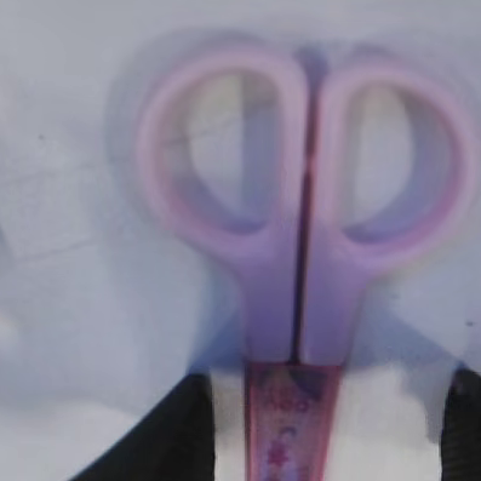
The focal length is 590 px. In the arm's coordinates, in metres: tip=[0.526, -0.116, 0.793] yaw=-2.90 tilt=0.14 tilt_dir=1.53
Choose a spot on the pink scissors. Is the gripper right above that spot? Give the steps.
Pink scissors: at (302, 301)
Going straight down, the gripper lands at: (324, 390)
Error right in the picture ≈ -0.004 m
Error up in the picture ≈ 0.026 m
Picture right, in the arm's axes = (cos(yaw), sin(yaw)) = (cos(-2.90), sin(-2.90)) = (-0.971, -0.239)
Picture up, in the arm's axes = (-sin(yaw), cos(yaw)) = (0.239, -0.971)
Move = error right × picture right + error up × picture up = -0.004 × (-0.971, -0.239) + 0.026 × (0.239, -0.971) = (0.010, -0.024) m
New position = tip + move = (0.526, -0.116) + (0.010, -0.024) = (0.536, -0.140) m
Distance to move = √(0.010² + (-0.024)²) = 0.026 m
Lined up (within 0.02 m)? 0.026 ≥ 0.02, so no
